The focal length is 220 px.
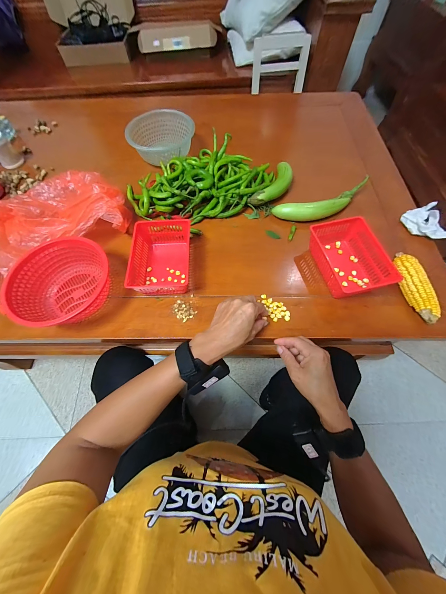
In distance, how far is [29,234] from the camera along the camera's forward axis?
1.485ft

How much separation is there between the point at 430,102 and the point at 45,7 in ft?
7.012

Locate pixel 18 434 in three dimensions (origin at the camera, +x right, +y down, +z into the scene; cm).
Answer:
(-70.9, 47.9, 77.1)

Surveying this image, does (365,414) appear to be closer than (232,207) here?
No

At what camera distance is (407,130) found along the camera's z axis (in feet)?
4.061

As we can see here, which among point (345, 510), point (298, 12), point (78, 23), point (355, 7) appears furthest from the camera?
point (78, 23)

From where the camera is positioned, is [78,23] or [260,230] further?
[78,23]

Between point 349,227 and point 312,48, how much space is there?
114.4 centimetres

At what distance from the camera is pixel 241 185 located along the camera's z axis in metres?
0.526

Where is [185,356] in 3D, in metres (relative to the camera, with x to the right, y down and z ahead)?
(-0.051, 0.082, 0.305)

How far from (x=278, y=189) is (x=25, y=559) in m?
0.632

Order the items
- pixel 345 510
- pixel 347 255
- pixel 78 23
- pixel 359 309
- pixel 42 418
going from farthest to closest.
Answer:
1. pixel 78 23
2. pixel 42 418
3. pixel 347 255
4. pixel 359 309
5. pixel 345 510

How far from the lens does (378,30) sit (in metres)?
1.429

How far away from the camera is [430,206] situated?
1.641ft

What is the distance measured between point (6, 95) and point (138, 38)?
2.451ft

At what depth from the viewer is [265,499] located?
0.225 m

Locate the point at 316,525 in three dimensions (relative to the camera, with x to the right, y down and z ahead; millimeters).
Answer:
(88, 215, 208)

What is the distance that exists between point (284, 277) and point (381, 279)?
0.179m

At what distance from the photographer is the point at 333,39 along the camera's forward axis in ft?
3.242

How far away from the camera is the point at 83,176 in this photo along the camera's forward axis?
50.1 centimetres

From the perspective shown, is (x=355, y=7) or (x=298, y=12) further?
(x=298, y=12)

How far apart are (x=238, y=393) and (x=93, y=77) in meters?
1.816

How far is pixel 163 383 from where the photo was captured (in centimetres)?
30.5
